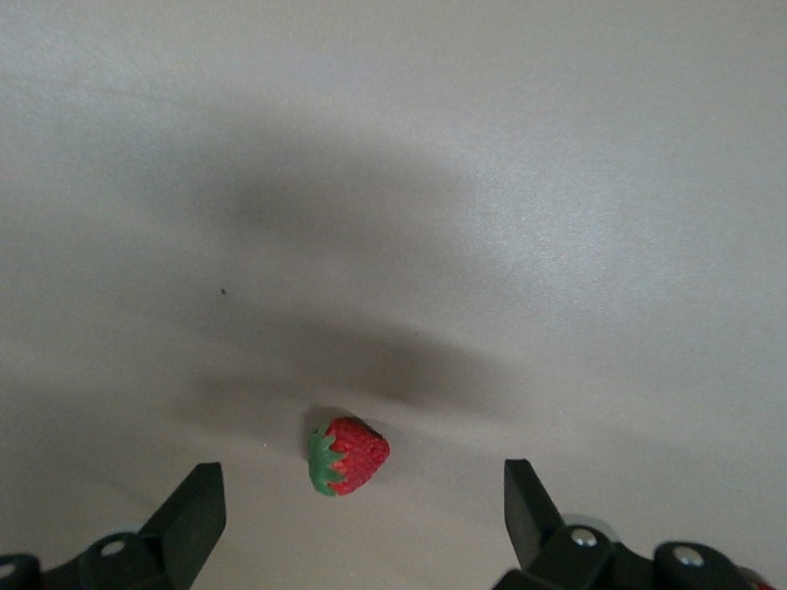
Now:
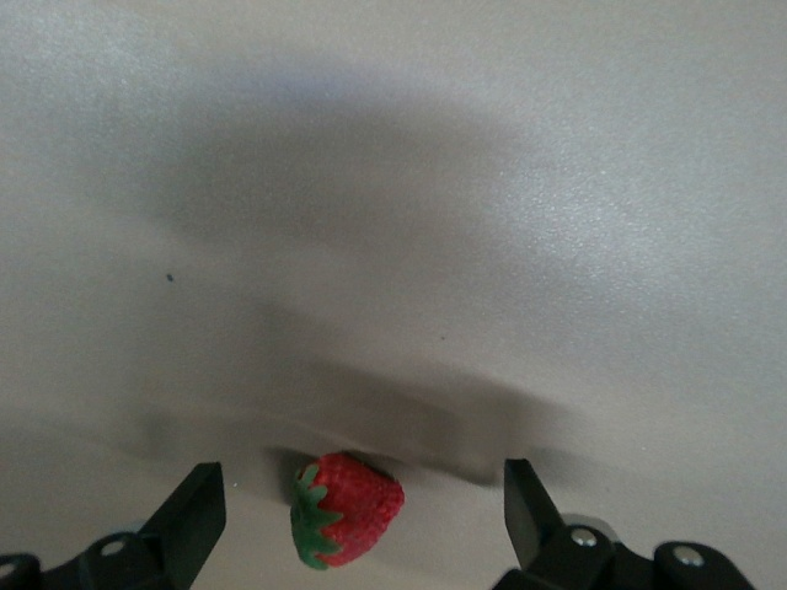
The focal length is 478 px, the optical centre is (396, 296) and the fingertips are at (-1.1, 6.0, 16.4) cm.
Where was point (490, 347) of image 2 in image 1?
[449, 340]
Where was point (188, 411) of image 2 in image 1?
[232, 388]
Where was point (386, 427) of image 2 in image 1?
[377, 398]
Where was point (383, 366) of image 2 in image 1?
[374, 354]
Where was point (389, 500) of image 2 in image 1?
[379, 449]
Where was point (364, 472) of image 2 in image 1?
[362, 428]
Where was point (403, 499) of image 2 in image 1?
[390, 451]
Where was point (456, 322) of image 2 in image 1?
[425, 322]
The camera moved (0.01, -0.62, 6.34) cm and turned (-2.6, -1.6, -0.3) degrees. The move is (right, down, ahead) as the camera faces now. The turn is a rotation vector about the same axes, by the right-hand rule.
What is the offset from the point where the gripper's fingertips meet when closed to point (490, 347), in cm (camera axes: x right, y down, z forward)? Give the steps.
Match in image 1: (449, 340)
Lens distortion: small
Without the rotation = (449, 340) rotated by (2.6, 1.6, 0.3) degrees = (462, 319)
Disparity in x = 462 − 490 = -28 px
Pixels from centre = 462 − 396 = 66 px
Depth = (focal length × move right − pixels from centre × move ahead) / disparity = (478 × 0.01 − 66 × 6.34) / (-28) = (4.78 − 418.44) / (-28) = -413.66 / (-28) = 14.8 cm
Right of the camera = (x − centre x) × depth / focal length = (490 − 396) × 14.8 / 478 = 2.9 cm
Down from the camera = (y − centre y) × depth / focal length = (347 − 296) × 14.8 / 478 = 1.6 cm
Offset = (right, down, depth) − fingertips = (2.9, 1.6, 14.8) − (-1.1, 6.0, 16.4) = (4.0, -4.4, -1.6) cm
Between the fingers? no
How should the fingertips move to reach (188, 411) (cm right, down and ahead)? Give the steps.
Match in image 1: (232, 388)
Lens distortion: small
Without the rotation = (232, 388) rotated by (2.6, 1.6, 0.3) degrees = (248, 364)
Disparity in x = 248 − 188 = 60 px
Pixels from centre = 248 − 396 = -148 px
Depth = (focal length × move right − pixels from centre × move ahead) / disparity = (478 × 0.01 − (-148) × 6.34) / 60 = (4.78 − (-938.32)) / 60 = 943.1 / 60 = 15.7 cm
Right of the camera = (x − centre x) × depth / focal length = (188 − 396) × 15.7 / 478 = -6.8 cm
Down from the camera = (y − centre y) × depth / focal length = (411 − 296) × 15.7 / 478 = 3.8 cm
Offset = (right, down, depth) − fingertips = (-6.8, 3.8, 15.7) − (-1.1, 6.0, 16.4) = (-5.7, -2.2, -0.7) cm
Between the fingers? no
